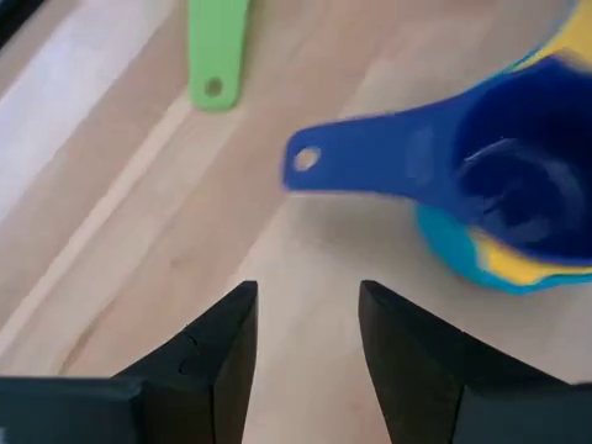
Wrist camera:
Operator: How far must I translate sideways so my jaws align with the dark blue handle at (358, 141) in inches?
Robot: 1.0 inches to the right
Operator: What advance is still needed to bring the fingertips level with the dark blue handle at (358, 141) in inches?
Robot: 2.5 inches
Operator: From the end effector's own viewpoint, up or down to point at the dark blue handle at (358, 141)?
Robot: Up
